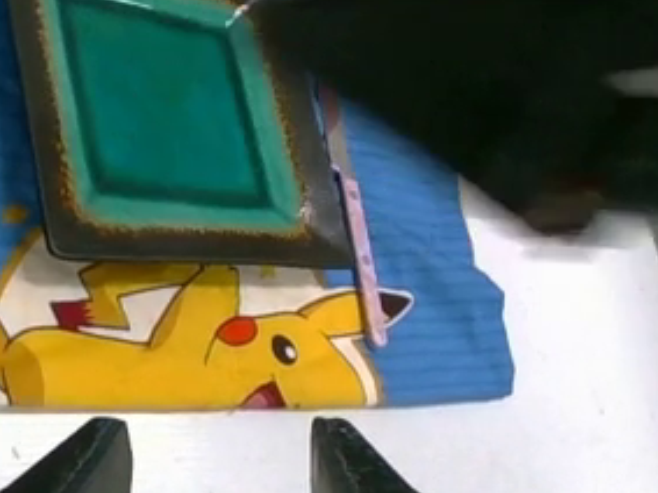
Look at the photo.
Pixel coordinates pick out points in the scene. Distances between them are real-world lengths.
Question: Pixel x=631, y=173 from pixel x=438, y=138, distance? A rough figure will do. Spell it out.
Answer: Five centimetres.

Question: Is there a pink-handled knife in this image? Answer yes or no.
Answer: Yes.

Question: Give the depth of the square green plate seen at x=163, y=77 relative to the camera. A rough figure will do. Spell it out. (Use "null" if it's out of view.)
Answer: Fifty-two centimetres.

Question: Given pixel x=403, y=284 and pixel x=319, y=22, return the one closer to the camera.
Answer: Pixel x=319, y=22.

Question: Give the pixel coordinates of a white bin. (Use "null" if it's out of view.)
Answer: null

